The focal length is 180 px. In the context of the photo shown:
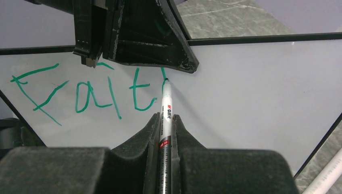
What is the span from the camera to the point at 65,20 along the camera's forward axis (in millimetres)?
482

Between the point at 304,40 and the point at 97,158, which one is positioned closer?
the point at 97,158

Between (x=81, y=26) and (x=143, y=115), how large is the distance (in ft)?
0.432

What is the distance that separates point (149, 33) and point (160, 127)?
75 mm

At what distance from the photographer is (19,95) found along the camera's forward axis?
0.201m

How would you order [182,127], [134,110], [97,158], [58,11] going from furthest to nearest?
1. [58,11]
2. [134,110]
3. [182,127]
4. [97,158]

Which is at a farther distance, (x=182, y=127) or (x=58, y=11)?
(x=58, y=11)

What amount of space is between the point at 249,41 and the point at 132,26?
0.107 meters

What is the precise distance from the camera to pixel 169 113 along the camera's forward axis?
0.146m

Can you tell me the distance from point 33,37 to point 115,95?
443 millimetres

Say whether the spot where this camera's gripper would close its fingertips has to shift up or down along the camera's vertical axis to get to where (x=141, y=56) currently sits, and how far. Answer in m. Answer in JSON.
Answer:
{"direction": "up", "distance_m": 0.054}

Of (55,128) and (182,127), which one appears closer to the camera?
(182,127)

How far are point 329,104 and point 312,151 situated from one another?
0.102 meters

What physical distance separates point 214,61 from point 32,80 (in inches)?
7.71

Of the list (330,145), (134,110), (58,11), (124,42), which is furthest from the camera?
(58,11)

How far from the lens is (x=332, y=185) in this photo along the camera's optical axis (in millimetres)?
357

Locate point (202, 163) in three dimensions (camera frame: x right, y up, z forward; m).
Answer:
(0.005, -0.013, 0.033)

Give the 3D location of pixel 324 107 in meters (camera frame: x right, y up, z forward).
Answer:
(0.188, -0.014, 0.216)

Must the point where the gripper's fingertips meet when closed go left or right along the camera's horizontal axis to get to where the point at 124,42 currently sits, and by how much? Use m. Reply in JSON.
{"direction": "left", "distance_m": 0.034}

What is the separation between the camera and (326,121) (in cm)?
23.2

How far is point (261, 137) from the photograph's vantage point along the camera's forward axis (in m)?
0.250

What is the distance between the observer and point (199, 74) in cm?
18.4

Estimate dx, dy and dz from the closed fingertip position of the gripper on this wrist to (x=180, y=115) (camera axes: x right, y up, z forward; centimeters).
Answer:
(1.4, -0.6, 7.1)

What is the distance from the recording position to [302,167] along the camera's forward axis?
30.0cm

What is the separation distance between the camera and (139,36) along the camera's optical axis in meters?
0.142

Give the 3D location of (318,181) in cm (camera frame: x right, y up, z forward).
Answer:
(28.5, -16.8, 34.1)

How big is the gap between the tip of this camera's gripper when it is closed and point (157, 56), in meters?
0.057
